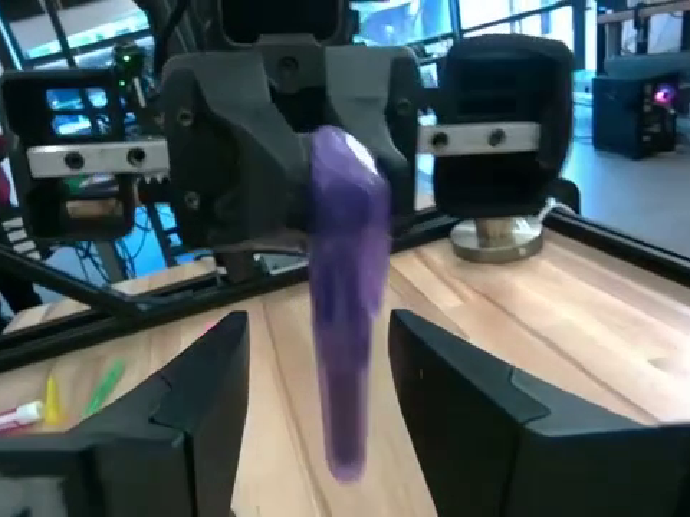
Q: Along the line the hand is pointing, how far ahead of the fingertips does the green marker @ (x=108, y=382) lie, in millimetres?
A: Around 305 millimetres forward.
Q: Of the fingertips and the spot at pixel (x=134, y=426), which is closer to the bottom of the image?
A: The spot at pixel (x=134, y=426) is nearer the bottom of the image than the fingertips.
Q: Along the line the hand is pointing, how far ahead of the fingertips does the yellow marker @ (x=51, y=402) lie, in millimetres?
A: Around 285 millimetres forward.
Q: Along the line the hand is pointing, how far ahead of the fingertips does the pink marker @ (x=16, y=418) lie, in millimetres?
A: Around 261 millimetres forward.
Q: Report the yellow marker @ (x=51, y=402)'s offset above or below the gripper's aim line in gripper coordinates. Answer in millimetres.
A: Move the gripper 245 millimetres down.
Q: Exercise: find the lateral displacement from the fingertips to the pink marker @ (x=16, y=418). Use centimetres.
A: 26.4 centimetres to the left, roughly.
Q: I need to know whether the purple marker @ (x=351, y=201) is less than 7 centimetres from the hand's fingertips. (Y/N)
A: Y
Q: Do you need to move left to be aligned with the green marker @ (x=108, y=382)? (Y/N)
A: Y
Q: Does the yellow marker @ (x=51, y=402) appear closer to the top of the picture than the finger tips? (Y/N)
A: N.
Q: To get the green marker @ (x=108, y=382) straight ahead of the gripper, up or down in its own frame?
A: Shift down.
